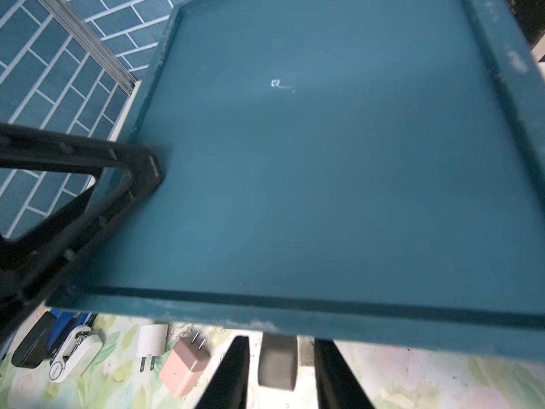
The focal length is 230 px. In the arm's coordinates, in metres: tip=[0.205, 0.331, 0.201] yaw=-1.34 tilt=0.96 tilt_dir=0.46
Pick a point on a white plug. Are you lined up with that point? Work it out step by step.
White plug: pixel (151, 342)
Going straight down, the gripper lands at: (275, 341)
Offset right in the image: about -0.216 m
Offset up in the image: about -0.007 m
Image right, in the arm's axes = (cos(yaw), sin(yaw)) = (cos(-1.34), sin(-1.34)) = (0.229, -0.973)
Image up, in the arm's axes = (-sin(yaw), cos(yaw)) = (0.973, 0.229)
Move = offset right * image right + offset up * image up = -0.216 * (0.229, -0.973) + (-0.007) * (0.973, 0.229) = (-0.056, 0.209) m
Goal = tip + move = (0.205, 0.331) + (-0.056, 0.209) = (0.149, 0.540) m
Distance to move = sqrt((-0.056)^2 + 0.209^2) = 0.216 m
Lined up (within 0.02 m)? 0.216 >= 0.02, so no
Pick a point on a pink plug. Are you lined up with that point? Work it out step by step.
Pink plug: pixel (183, 366)
Going straight down, the gripper lands at: (275, 341)
Offset right in the image: about -0.164 m
Offset up in the image: about -0.029 m
Image right, in the arm's axes = (cos(yaw), sin(yaw)) = (cos(-1.34), sin(-1.34)) = (0.229, -0.973)
Image up, in the arm's axes = (-sin(yaw), cos(yaw)) = (0.973, 0.229)
Move = offset right * image right + offset up * image up = -0.164 * (0.229, -0.973) + (-0.029) * (0.973, 0.229) = (-0.066, 0.153) m
Goal = tip + move = (0.205, 0.331) + (-0.066, 0.153) = (0.139, 0.484) m
Distance to move = sqrt((-0.066)^2 + 0.153^2) = 0.167 m
Lined up (within 0.02 m)? 0.167 >= 0.02, so no
